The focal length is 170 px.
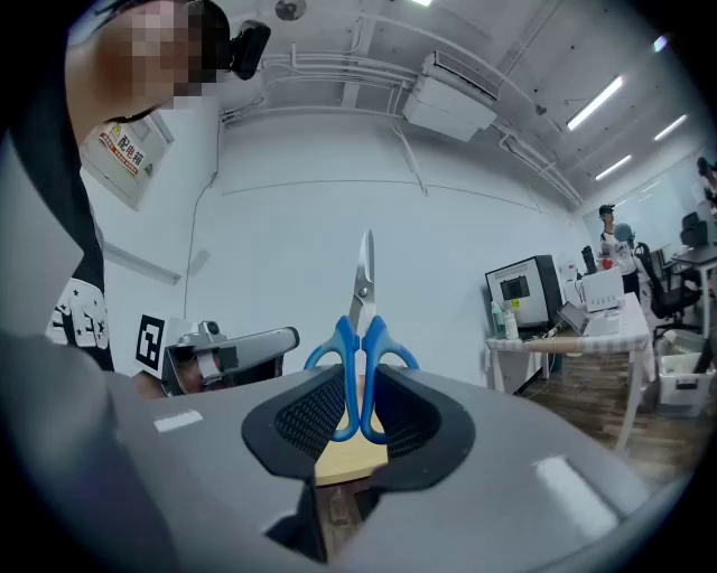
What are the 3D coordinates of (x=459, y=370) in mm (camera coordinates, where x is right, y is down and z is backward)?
(724, 632, -1045)

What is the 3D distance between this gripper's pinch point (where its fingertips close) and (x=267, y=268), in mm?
1041

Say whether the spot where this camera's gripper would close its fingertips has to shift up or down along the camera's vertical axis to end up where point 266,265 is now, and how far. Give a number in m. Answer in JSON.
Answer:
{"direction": "up", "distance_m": 0.166}

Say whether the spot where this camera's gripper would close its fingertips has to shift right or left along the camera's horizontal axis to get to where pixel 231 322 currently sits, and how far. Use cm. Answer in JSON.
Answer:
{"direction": "left", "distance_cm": 75.1}

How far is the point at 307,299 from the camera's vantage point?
973 millimetres

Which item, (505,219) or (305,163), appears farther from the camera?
(505,219)

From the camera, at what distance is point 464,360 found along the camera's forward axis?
107.0 cm

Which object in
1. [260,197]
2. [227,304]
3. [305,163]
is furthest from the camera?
[305,163]

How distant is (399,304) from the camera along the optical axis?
1073mm

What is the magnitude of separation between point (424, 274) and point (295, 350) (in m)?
0.973

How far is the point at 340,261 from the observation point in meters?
1.066

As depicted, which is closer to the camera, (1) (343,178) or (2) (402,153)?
(1) (343,178)

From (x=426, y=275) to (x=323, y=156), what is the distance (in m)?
1.322

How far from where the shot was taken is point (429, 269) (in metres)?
1.180

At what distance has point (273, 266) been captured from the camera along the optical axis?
977mm

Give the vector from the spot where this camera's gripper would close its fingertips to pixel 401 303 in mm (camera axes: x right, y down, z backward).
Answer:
(278, 77, -971)

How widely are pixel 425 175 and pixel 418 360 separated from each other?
1636 mm

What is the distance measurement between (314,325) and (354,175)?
119.9 cm

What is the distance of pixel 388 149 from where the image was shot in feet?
4.662

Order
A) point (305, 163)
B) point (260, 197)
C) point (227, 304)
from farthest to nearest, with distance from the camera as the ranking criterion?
1. point (305, 163)
2. point (260, 197)
3. point (227, 304)

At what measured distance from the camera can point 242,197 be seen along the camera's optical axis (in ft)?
3.393

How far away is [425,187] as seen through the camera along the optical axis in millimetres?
1346

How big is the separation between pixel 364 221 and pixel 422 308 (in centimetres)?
73.4

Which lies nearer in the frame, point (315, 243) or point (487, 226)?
point (315, 243)

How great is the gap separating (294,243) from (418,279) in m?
0.869

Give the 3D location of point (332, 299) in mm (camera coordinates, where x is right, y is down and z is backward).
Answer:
(-166, 92, -1001)

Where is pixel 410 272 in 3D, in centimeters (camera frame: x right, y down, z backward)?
(35.1, -8.0, -114.3)
